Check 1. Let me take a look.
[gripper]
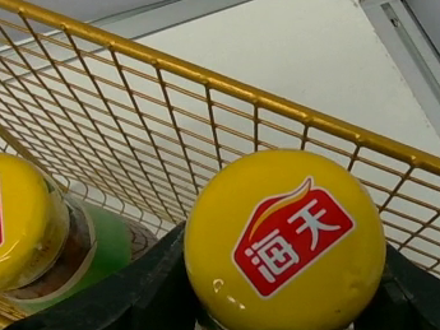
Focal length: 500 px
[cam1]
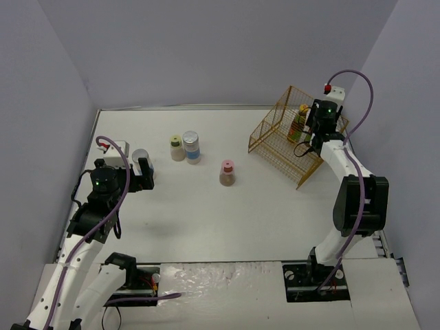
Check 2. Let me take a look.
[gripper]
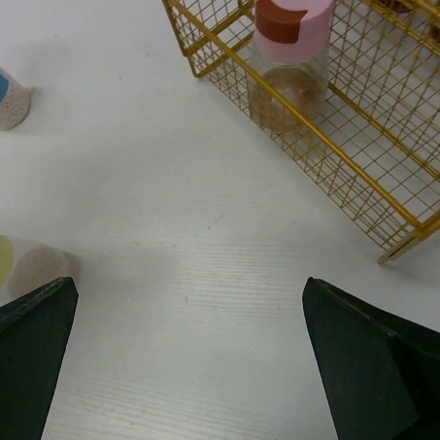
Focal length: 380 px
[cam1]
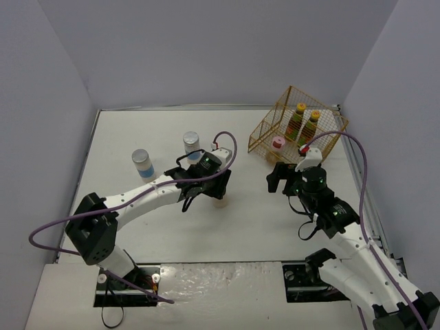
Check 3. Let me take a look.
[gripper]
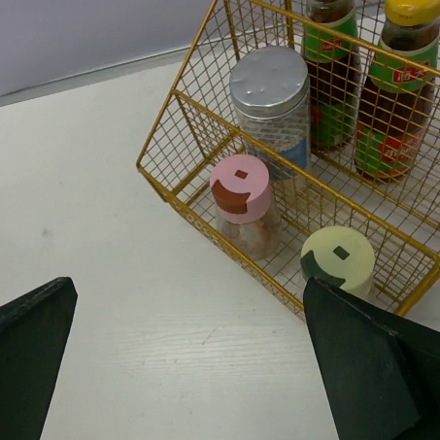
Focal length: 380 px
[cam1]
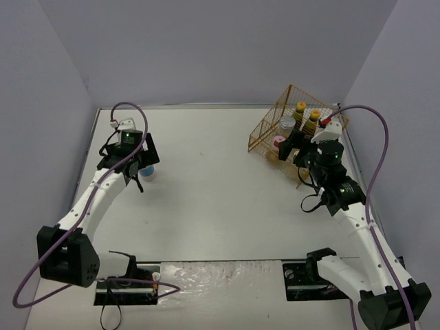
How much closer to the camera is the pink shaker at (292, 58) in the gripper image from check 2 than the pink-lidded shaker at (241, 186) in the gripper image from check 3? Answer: 5.5 centimeters
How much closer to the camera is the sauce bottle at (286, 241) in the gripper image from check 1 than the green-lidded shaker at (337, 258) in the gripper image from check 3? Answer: 15.3 centimeters
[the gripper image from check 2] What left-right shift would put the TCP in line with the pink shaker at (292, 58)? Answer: 6.4 centimeters to the right
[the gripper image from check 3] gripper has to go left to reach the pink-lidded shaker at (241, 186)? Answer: No
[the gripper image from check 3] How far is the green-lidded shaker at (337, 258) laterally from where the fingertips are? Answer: 9.7 centimeters to the right
